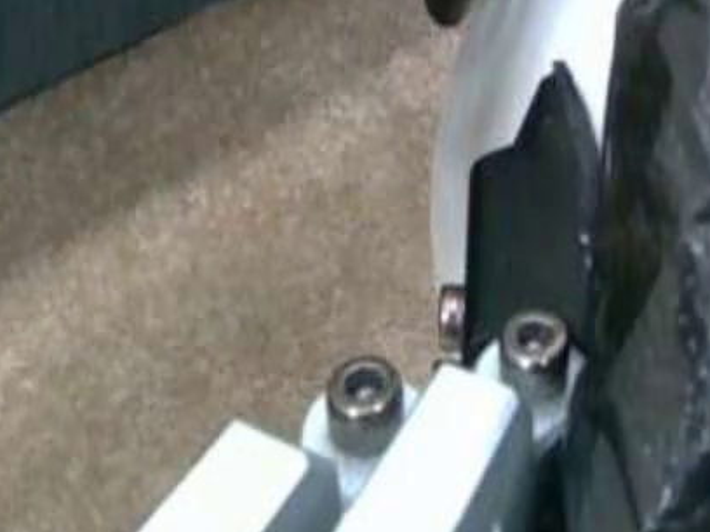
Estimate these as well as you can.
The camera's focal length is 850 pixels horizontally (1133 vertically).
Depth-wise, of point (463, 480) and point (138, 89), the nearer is point (463, 480).
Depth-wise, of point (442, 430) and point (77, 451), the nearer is point (442, 430).
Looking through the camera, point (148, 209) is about 0.441 m away.
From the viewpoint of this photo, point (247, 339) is 0.441 m away.
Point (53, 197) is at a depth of 0.432 m.
